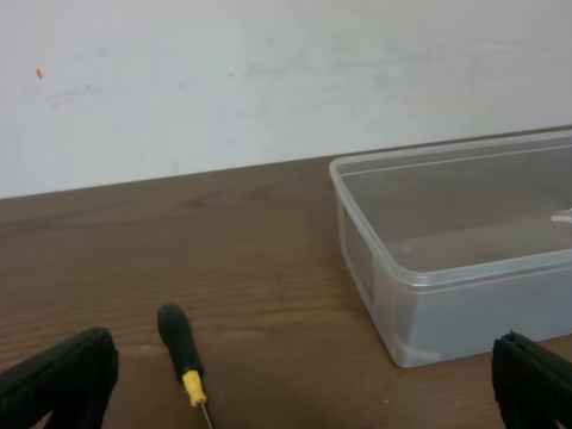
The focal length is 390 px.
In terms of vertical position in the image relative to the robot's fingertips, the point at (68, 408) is further down.
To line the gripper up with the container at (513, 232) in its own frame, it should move 226mm right and 129mm down.
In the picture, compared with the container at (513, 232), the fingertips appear lower.
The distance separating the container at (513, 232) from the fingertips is 396mm.
